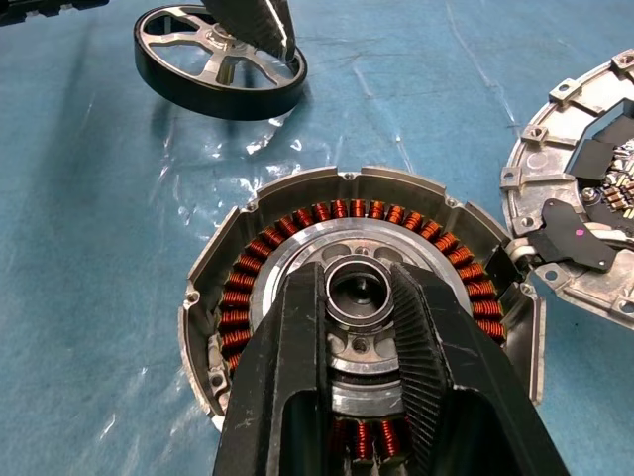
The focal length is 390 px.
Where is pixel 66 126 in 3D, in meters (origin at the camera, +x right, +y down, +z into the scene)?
(-0.129, -0.060, 0.202)

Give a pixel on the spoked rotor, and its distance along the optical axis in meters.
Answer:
[220,61], 0.176 meters

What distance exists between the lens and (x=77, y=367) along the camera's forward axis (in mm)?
130

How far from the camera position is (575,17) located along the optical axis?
282 mm

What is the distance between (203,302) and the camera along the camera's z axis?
0.104 metres

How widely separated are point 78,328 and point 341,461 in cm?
10.5

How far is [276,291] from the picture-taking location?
104mm

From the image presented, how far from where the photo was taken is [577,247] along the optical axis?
100mm

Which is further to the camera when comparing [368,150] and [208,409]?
[368,150]

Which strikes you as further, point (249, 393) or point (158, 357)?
point (158, 357)

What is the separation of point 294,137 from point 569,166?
0.119 metres

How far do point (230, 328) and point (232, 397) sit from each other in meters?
0.045

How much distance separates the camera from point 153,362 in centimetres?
13.1

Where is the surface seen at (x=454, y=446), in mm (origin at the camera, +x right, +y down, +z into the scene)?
(23, 34, 63)

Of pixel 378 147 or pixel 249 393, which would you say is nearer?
pixel 249 393

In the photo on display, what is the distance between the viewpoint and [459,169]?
0.179 m

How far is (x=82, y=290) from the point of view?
146 millimetres

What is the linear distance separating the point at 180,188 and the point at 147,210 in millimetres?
18

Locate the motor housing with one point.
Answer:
[363,306]
